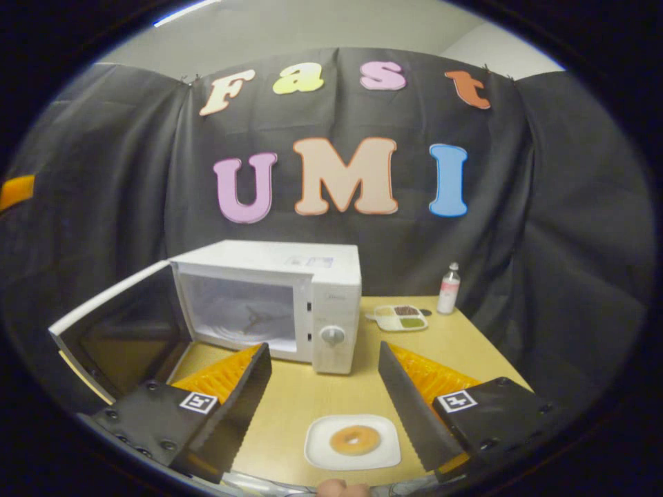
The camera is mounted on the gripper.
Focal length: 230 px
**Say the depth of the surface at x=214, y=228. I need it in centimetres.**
about 80.8 centimetres

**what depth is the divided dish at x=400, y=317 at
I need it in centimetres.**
about 63.0 centimetres

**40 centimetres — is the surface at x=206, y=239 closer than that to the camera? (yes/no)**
no

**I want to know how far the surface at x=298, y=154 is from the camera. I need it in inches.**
about 29.1 inches

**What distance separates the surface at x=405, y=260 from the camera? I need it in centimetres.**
about 80.1 centimetres

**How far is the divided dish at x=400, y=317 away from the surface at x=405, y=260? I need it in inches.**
about 10.4 inches

